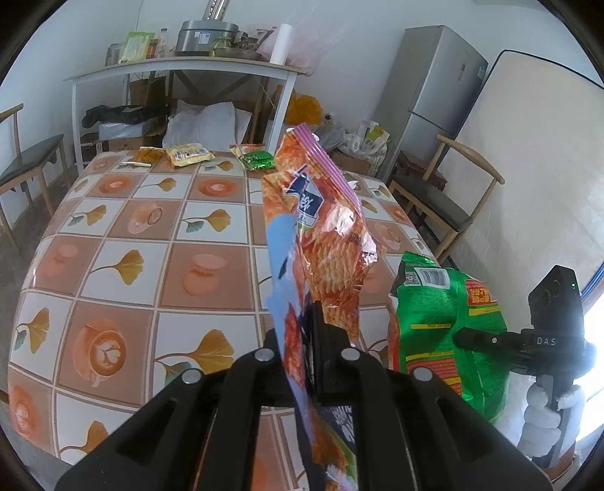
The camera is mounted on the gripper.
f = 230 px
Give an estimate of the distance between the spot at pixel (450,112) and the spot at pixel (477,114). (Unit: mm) 245mm
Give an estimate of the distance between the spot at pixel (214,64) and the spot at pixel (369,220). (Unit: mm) 812mm
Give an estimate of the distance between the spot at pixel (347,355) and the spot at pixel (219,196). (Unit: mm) 329mm
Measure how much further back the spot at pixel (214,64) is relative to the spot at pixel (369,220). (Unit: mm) 179mm
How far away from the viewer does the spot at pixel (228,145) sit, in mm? 1293mm
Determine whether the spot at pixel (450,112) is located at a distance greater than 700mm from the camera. yep
